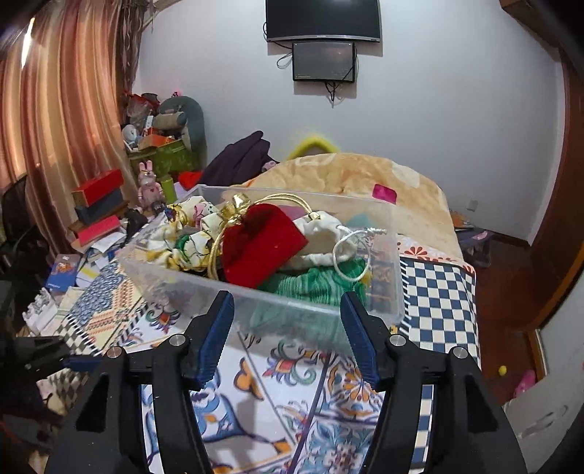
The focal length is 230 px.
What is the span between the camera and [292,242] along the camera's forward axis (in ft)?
0.591

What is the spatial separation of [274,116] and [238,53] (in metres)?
0.590

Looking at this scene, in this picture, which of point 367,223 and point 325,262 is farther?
point 367,223

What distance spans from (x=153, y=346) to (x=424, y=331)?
0.274 m

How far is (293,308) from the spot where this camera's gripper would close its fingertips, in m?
0.013

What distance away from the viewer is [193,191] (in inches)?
11.24

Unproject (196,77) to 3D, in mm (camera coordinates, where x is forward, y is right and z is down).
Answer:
(1336, -702, -1312)

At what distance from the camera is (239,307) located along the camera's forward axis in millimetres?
164

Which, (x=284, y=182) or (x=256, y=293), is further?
(x=284, y=182)

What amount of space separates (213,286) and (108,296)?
0.704 feet

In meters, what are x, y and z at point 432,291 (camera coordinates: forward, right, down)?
(0.218, 0.172, 0.058)

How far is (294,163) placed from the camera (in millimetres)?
828

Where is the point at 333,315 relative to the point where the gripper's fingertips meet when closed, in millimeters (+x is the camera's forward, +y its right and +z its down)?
(6, 30, 10)

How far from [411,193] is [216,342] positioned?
764 millimetres

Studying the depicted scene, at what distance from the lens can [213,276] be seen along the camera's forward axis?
0.202m

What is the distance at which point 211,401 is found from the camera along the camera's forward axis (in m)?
0.145

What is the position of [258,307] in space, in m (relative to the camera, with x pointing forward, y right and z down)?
(0.153, -0.018, 0.046)

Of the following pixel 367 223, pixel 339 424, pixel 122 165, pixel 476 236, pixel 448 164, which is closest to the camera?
pixel 339 424

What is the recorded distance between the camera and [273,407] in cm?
14.2

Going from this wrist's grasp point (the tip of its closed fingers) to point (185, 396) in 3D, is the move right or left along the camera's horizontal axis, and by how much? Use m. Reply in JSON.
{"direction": "left", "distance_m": 0.031}

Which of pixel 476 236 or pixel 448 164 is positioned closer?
pixel 476 236

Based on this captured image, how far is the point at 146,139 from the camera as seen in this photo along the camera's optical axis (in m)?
1.236

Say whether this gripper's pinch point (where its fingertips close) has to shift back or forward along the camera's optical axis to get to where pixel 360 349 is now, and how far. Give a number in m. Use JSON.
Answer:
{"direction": "back", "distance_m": 0.051}

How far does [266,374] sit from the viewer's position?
6.54 inches

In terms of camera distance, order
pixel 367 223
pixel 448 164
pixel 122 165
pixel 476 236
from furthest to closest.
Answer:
1. pixel 122 165
2. pixel 448 164
3. pixel 476 236
4. pixel 367 223

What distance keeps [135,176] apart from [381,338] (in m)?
1.947

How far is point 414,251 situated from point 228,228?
291 millimetres
